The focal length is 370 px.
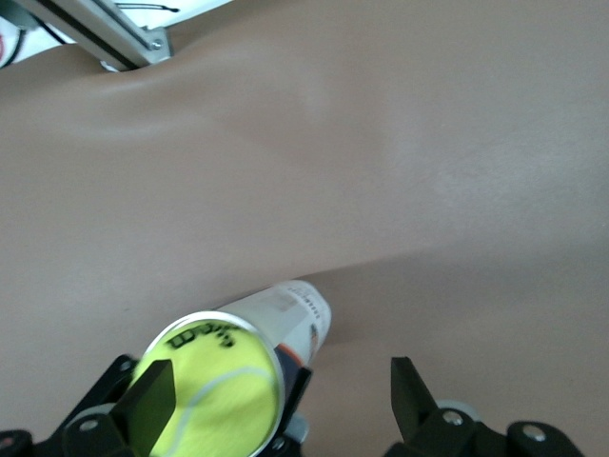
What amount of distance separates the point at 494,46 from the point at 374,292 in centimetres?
27.1

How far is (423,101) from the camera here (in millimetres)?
369

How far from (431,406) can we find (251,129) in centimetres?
33.8

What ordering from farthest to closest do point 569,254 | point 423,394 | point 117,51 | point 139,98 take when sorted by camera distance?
point 139,98, point 117,51, point 569,254, point 423,394

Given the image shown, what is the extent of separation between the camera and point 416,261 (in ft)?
1.206

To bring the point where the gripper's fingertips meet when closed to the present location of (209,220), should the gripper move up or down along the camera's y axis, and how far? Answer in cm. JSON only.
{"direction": "up", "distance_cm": 7.0}

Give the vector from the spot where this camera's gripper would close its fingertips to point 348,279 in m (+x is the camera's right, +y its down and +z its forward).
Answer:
(0.054, -0.009, 0.213)

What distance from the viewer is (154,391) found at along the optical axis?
130mm

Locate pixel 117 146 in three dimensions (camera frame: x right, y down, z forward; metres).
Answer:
(-0.215, -0.095, 0.415)

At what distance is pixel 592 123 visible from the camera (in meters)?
0.346

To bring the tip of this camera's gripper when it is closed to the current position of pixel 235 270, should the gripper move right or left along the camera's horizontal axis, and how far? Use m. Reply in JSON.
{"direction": "left", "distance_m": 0.066}

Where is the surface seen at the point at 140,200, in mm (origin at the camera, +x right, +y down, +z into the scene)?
(-187, -33, 411)

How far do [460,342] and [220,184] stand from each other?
29.4 cm

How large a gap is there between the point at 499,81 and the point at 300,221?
0.789 ft

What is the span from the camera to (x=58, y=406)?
42.3cm

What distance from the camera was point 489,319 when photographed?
357mm

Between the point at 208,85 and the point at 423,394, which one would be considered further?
the point at 208,85

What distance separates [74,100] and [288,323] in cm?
38.5

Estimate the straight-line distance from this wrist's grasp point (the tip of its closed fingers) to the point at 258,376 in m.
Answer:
0.012

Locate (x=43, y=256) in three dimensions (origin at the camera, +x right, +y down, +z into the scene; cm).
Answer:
(-31.0, 3.1, 42.8)

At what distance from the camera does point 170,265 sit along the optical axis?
0.405 meters

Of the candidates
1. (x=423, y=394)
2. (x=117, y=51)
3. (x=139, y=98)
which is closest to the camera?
(x=423, y=394)

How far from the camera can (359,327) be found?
1.230 feet

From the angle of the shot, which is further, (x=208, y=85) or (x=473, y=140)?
(x=208, y=85)

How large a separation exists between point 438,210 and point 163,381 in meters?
0.303

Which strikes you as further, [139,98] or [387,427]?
[139,98]

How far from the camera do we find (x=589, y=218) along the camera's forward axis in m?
0.345
